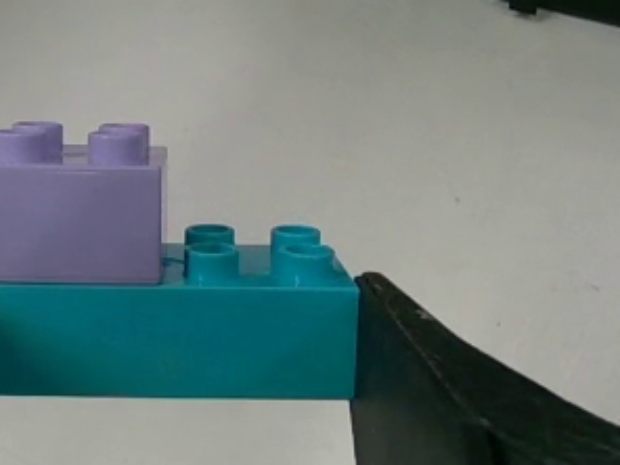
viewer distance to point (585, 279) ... 14 inches
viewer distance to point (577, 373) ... 14 inches
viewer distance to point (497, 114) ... 16 inches
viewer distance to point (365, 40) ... 18 inches
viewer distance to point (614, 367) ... 14 inches
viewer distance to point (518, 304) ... 14 inches
